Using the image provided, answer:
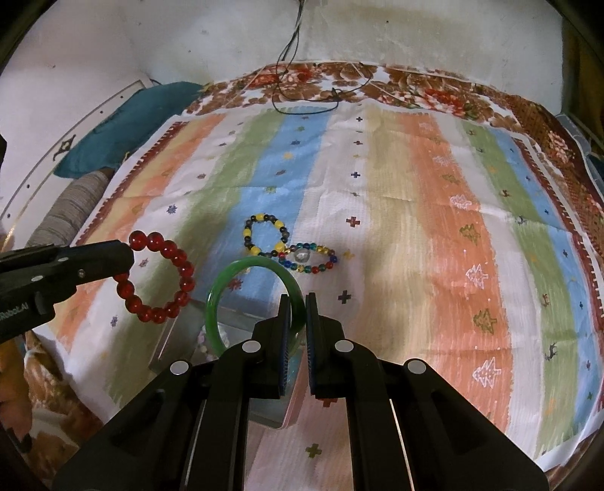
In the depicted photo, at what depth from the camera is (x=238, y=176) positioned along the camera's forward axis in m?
0.431

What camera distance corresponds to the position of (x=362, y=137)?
45.8cm

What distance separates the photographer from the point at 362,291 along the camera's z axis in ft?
0.851

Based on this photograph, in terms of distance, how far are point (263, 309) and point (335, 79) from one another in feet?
2.651

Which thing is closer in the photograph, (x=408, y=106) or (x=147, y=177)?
(x=147, y=177)

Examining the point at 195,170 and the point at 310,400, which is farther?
the point at 195,170

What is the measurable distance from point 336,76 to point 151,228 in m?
0.788

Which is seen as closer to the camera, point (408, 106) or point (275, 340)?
point (275, 340)

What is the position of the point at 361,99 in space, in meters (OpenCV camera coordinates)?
(0.181, -0.446, 0.587)

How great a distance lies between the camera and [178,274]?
30.6 centimetres

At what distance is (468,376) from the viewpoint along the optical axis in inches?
6.95

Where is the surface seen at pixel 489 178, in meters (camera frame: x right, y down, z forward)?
(0.399, -0.146, 0.355)

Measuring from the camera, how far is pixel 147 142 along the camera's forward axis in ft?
2.081

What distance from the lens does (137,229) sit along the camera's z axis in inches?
14.94

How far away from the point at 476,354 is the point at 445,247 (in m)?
0.150

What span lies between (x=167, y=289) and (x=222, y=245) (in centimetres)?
10.8

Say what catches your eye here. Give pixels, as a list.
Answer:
- green bangle (223, 295)
- clear box (243, 321)

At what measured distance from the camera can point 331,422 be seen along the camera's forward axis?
0.176 meters
